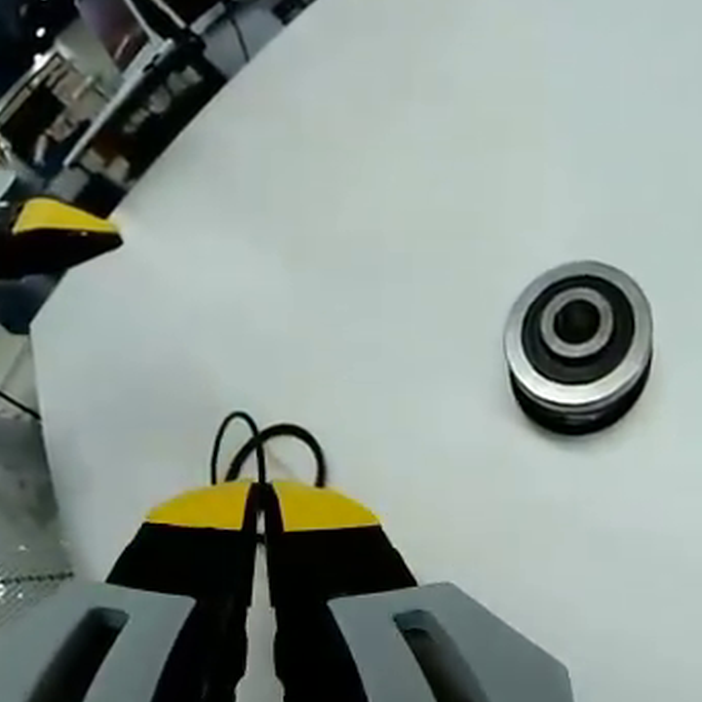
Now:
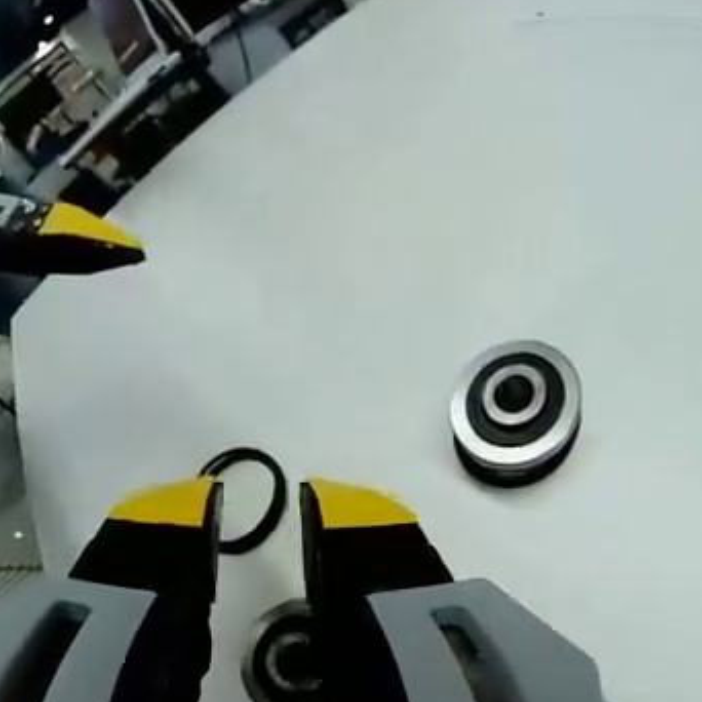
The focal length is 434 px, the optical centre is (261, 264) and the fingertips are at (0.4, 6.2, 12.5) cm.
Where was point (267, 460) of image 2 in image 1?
[305, 435]
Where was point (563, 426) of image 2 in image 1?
[636, 355]
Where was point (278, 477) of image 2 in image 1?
[317, 452]
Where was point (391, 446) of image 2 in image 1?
[439, 402]
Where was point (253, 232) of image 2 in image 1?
[262, 204]
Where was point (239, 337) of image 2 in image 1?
[258, 313]
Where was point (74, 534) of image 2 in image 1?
[108, 540]
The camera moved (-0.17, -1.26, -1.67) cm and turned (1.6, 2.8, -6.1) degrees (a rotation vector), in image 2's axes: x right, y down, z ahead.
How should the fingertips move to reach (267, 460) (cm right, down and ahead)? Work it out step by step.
Match in image 1: (305, 435)
Lens distortion: too large to triangulate
Estimated depth ≈ 16.1 cm
Right of the camera ≈ 0.3 cm
Down from the camera ≈ 7.8 cm
Offset = (right, down, depth) - fingertips = (0.3, 7.8, 16.1) - (0.4, 6.2, 12.5) = (-0.1, 1.6, 3.6) cm
Would the fingertips close on that exact spot? no
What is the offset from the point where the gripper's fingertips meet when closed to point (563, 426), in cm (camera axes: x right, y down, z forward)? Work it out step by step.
Match in image 1: (636, 355)
Lens distortion: too large to triangulate
Estimated depth ≈ 9.3 cm
Right of the camera ≈ 8.4 cm
Down from the camera ≈ 4.5 cm
Offset = (right, down, depth) - fingertips = (8.4, 4.5, 9.3) - (0.4, 6.2, 12.5) = (8.0, -1.7, -3.2) cm
Would the fingertips close on that exact spot? no
